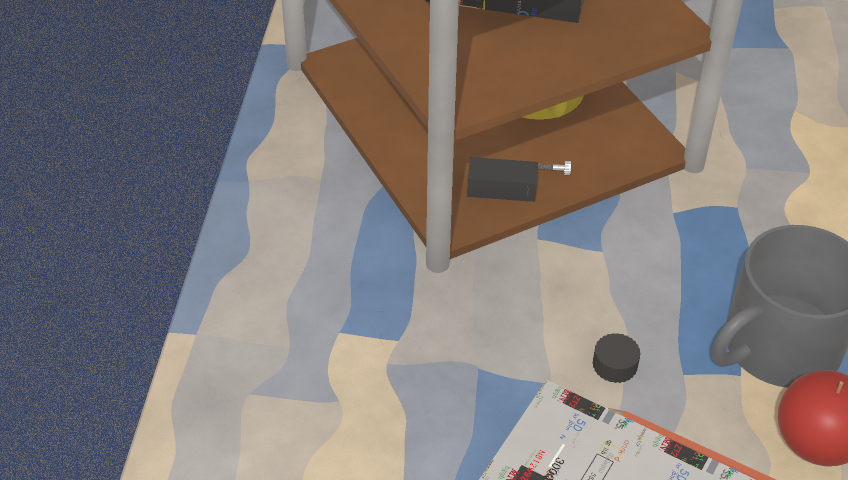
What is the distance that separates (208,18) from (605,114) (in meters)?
1.38

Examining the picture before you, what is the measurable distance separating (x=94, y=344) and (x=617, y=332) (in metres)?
1.07

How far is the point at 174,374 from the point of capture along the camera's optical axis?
3.229ft

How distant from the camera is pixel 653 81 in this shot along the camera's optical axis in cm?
121.8

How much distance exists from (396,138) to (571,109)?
16.1 centimetres

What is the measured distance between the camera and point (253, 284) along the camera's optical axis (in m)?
1.04

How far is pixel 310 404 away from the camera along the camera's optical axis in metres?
0.97

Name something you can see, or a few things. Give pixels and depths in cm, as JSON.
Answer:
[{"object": "mug", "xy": [798, 285], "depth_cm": 102.4}]

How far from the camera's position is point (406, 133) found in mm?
1153

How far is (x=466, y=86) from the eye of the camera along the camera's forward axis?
1.00 metres

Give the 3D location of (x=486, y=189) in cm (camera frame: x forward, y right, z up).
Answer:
(109.2, 5.2, 4.2)

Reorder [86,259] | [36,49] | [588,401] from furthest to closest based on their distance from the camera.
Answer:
[36,49] → [86,259] → [588,401]

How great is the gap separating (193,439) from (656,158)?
0.47m

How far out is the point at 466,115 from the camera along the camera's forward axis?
974mm

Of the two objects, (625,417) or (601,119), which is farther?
(601,119)

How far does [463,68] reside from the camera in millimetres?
1011

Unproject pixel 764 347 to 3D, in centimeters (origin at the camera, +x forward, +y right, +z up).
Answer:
(96.1, 25.0, -7.9)
